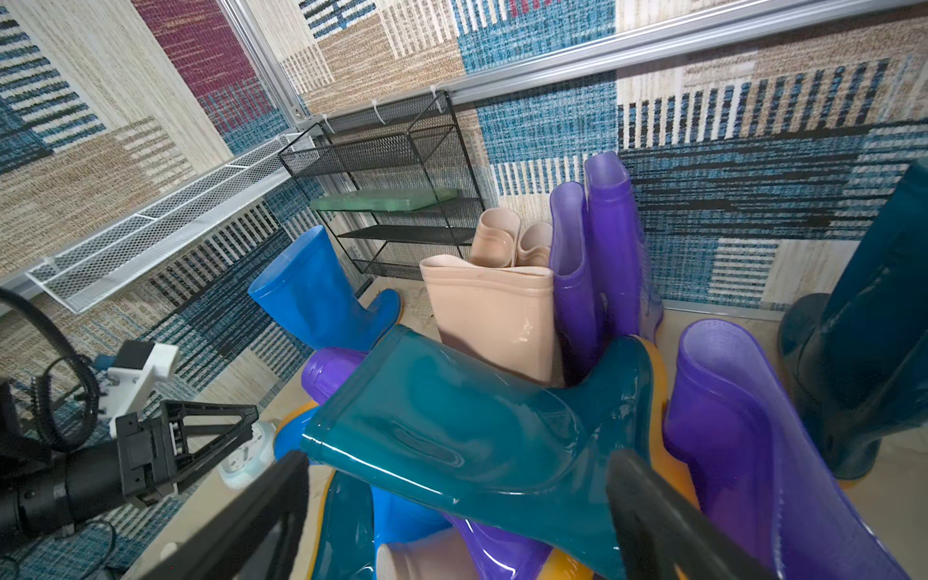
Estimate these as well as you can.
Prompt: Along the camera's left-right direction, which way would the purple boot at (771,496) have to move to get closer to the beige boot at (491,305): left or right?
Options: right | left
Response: left

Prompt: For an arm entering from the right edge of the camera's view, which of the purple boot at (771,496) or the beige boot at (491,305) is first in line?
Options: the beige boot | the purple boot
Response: the purple boot

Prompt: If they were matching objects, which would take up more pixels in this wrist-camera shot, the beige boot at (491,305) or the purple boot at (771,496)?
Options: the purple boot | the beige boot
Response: the purple boot

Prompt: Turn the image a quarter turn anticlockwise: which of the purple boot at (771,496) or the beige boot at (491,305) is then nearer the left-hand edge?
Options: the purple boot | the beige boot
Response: the beige boot

